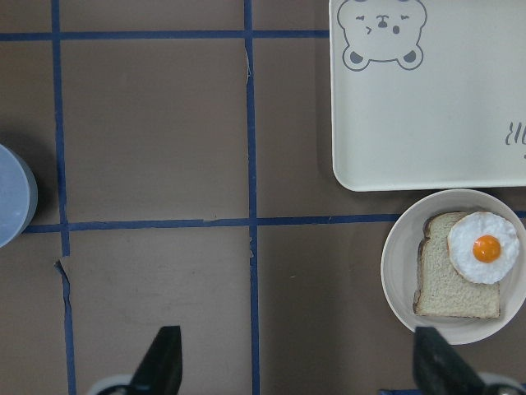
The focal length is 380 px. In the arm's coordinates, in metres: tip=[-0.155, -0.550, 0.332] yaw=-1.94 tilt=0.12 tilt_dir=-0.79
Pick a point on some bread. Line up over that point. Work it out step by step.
Bread: at (445, 294)
Spot straight below the gripper: (264, 241)
Offset right in the image ≈ 0.229 m
Offset up in the image ≈ -0.070 m
Image right, in the arm's axes = (cos(yaw), sin(yaw)) = (cos(-1.94), sin(-1.94)) = (-0.361, -0.933)
Image up, in the arm's axes = (-sin(yaw), cos(yaw)) = (0.933, -0.361)
Move = offset right × image right + offset up × image up = 0.229 × (-0.361, -0.933) + (-0.070) × (0.933, -0.361) = (-0.148, -0.188) m
Target = tip + move = (-0.155, -0.550) + (-0.148, -0.188) = (-0.303, -0.738) m
Length of the move = √((-0.148)² + (-0.188)²) = 0.239 m
Lined up before the move (within 0.02 m)? 0.239 ≥ 0.02, so no
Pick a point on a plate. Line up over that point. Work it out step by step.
Plate: at (400, 248)
Spot straight below the gripper: (264, 241)
Offset right in the image ≈ 0.178 m
Offset up in the image ≈ -0.013 m
Image right, in the arm's axes = (cos(yaw), sin(yaw)) = (cos(-1.94), sin(-1.94)) = (-0.361, -0.933)
Image up, in the arm's axes = (-sin(yaw), cos(yaw)) = (0.933, -0.361)
Move = offset right × image right + offset up × image up = 0.178 × (-0.361, -0.933) + (-0.013) × (0.933, -0.361) = (-0.076, -0.161) m
Target = tip + move = (-0.155, -0.550) + (-0.076, -0.161) = (-0.231, -0.711) m
Length of the move = √((-0.076)² + (-0.161)²) = 0.178 m
Lined up before the move (within 0.02 m)? 0.178 ≥ 0.02, so no
